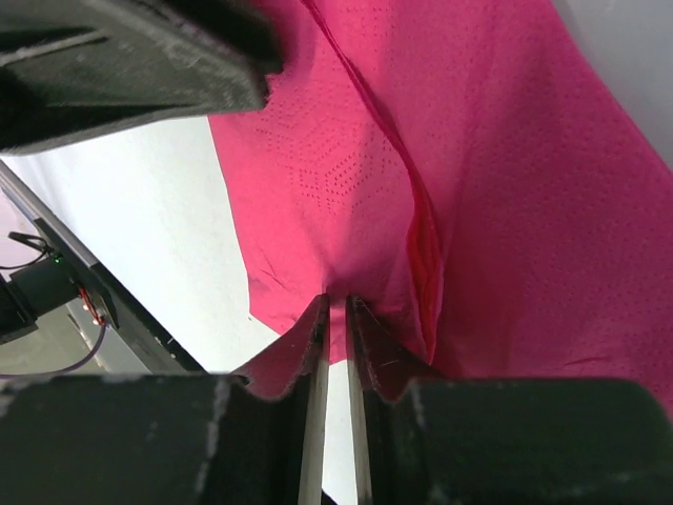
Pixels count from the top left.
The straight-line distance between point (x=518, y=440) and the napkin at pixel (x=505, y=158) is 8 cm.
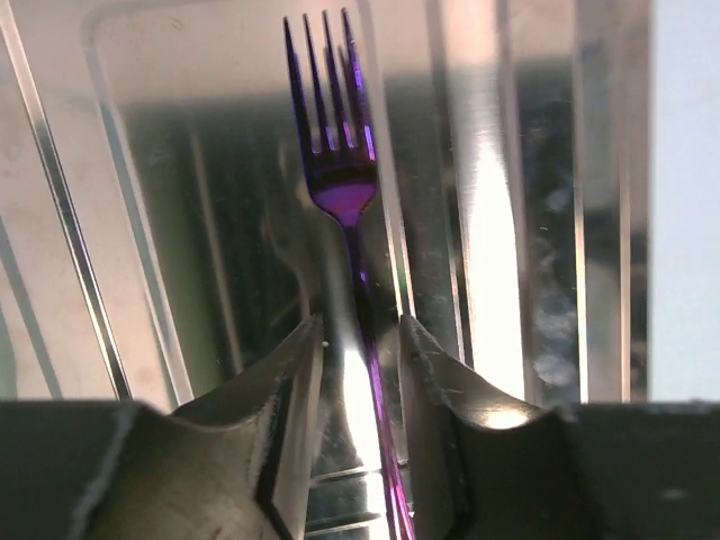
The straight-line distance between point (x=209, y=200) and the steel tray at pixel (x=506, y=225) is 10 cm.
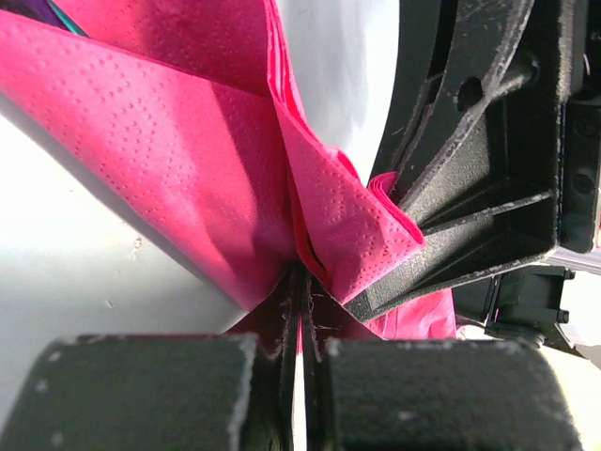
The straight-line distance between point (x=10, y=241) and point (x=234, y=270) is 6 cm.
